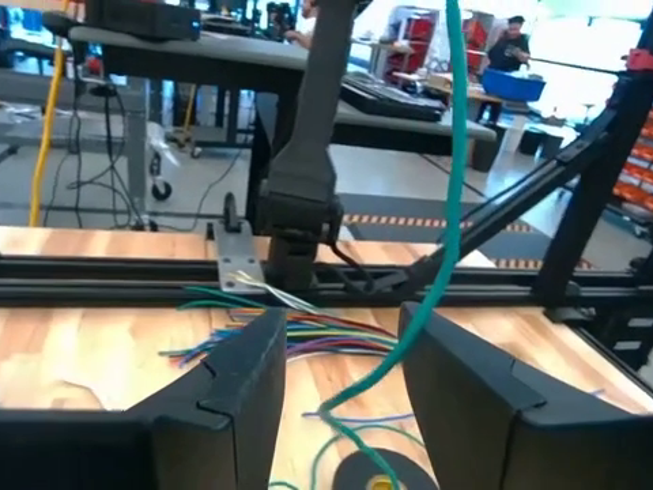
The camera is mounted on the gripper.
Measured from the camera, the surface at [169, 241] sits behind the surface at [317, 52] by 0.147m.
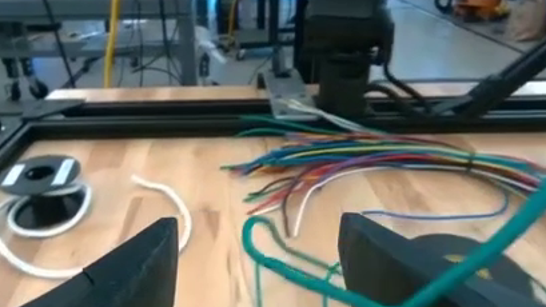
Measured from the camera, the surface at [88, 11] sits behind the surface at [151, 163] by 1.410m.
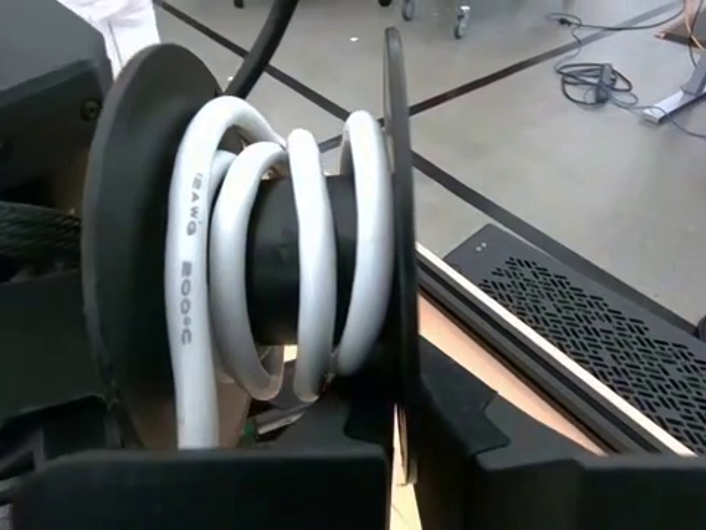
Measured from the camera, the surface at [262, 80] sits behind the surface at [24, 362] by 2.294m.
